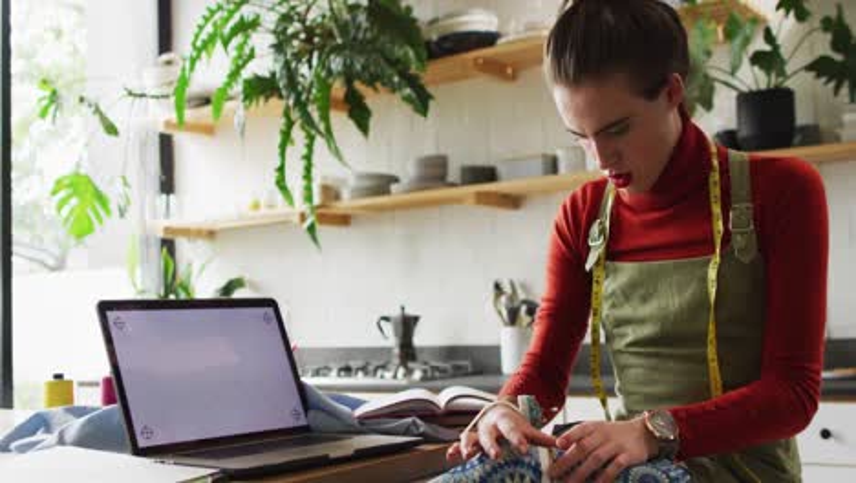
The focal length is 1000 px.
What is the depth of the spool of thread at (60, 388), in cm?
207.8
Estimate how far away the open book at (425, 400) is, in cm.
156.2
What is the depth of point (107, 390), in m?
1.952
